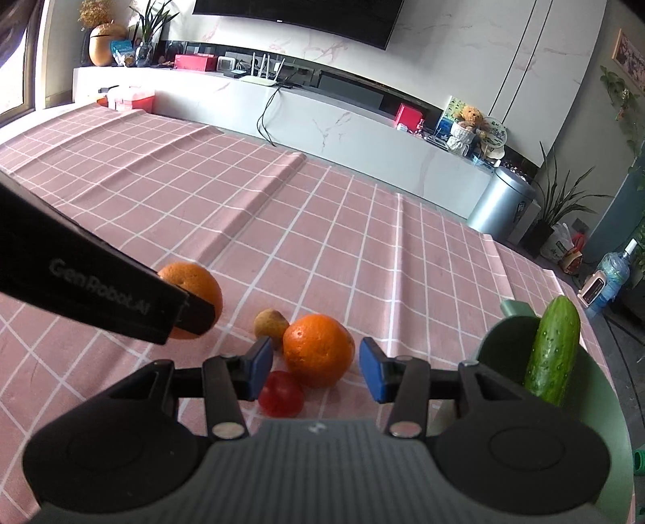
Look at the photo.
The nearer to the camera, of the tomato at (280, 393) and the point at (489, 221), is the tomato at (280, 393).
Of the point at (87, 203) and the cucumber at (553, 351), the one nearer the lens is the cucumber at (553, 351).
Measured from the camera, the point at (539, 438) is 45 millimeters away.
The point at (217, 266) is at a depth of 238 millimeters.
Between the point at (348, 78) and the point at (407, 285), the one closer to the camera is the point at (407, 285).
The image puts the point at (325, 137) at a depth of 1508 millimeters.
